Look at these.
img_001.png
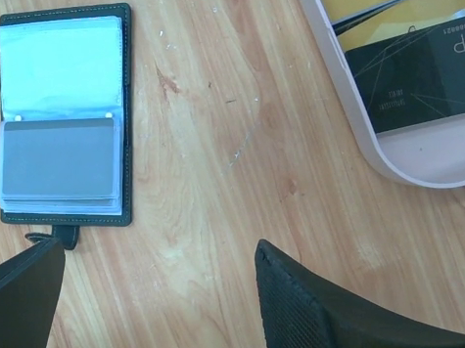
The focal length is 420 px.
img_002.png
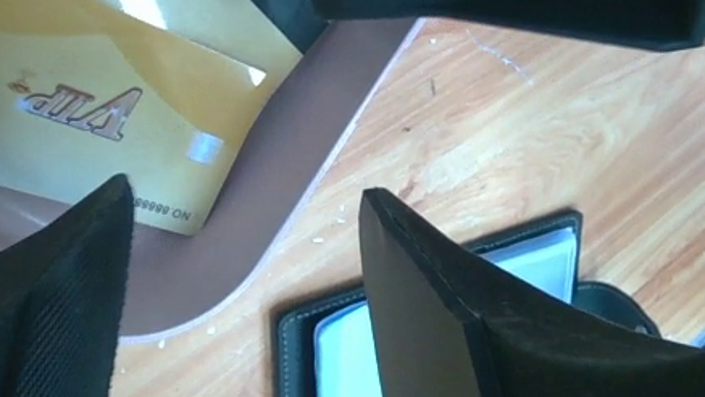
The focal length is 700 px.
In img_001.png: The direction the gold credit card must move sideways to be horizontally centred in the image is left.
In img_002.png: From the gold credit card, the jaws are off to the right as seen in the photo.
